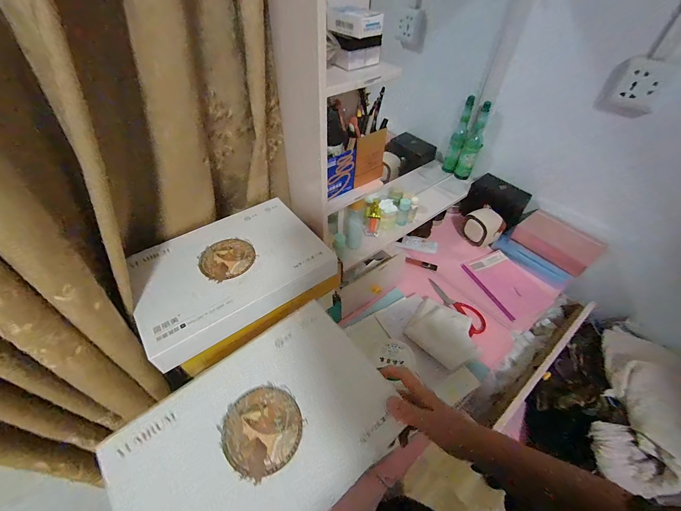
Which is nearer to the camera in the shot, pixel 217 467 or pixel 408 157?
pixel 217 467

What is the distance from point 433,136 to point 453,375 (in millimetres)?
834

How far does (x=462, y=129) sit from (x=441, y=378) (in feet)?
2.441

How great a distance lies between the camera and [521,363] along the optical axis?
0.788 metres

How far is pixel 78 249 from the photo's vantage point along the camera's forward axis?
13.00 inches

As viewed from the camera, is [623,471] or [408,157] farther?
[408,157]

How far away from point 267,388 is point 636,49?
950 mm

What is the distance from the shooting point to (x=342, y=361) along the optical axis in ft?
1.289

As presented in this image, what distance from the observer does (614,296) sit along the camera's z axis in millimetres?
848

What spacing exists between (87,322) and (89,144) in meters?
0.194

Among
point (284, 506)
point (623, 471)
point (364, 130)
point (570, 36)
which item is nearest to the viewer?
point (284, 506)

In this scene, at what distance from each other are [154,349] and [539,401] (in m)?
0.878

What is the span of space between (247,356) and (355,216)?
471 mm

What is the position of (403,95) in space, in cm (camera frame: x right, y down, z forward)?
(23.5, -60.0, 112.4)

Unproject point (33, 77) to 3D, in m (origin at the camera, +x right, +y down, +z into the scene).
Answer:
(-0.277, -0.160, 0.270)

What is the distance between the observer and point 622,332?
0.836 m

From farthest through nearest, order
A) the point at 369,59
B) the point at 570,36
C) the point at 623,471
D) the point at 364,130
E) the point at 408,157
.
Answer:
the point at 408,157
the point at 570,36
the point at 623,471
the point at 364,130
the point at 369,59

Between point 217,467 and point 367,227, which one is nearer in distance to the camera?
point 217,467

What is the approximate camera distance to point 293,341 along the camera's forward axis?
0.400 meters

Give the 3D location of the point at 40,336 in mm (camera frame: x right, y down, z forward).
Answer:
(-300, 81, 300)

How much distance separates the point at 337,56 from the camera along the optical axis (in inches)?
18.08

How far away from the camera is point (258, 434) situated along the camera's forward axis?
1.095 feet

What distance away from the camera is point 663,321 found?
782 mm
